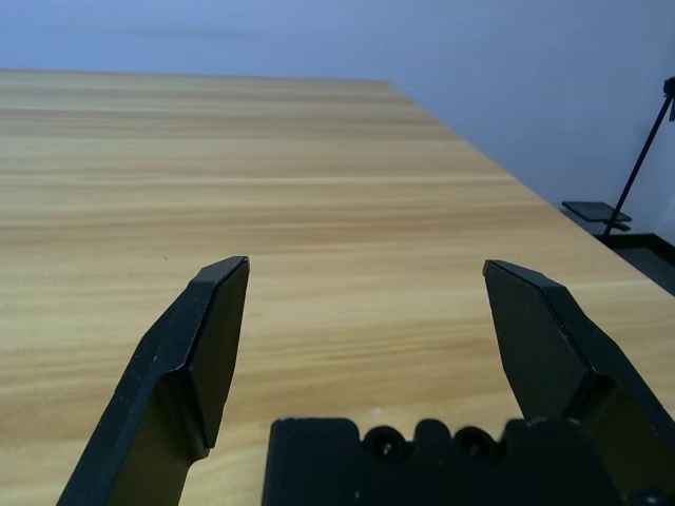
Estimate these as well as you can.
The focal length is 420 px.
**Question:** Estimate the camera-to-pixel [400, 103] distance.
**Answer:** 801 millimeters

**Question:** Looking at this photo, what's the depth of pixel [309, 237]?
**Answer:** 348 millimeters

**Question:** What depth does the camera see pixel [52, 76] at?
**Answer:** 788 millimeters

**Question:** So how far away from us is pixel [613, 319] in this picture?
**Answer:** 266 millimeters

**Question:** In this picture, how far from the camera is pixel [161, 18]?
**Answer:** 868 millimeters

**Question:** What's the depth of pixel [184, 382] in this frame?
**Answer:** 80 millimeters

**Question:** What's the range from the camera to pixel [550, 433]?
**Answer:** 61 millimeters

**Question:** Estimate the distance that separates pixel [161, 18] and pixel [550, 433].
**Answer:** 1034 millimeters

